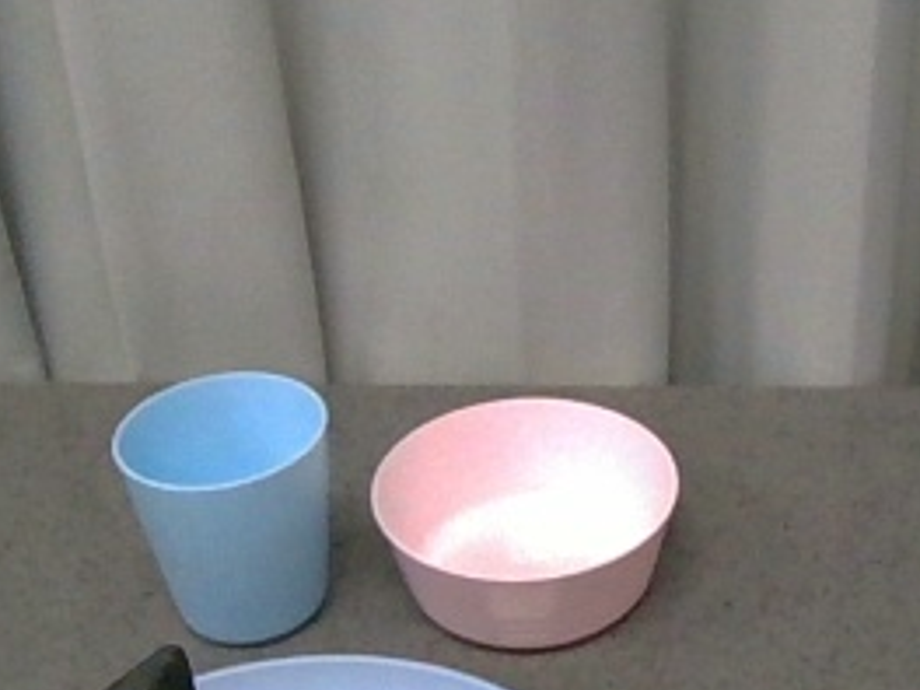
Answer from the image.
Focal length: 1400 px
(1) To centre the light blue cup in a zoomed-in view, which direction should the image itself be dragged, left or right?
Options: right | left
Solution: right
(2) What sign is the light blue cup's horizontal offset from centre if rightward counts as positive, positive or negative?
Options: negative | positive
Solution: negative
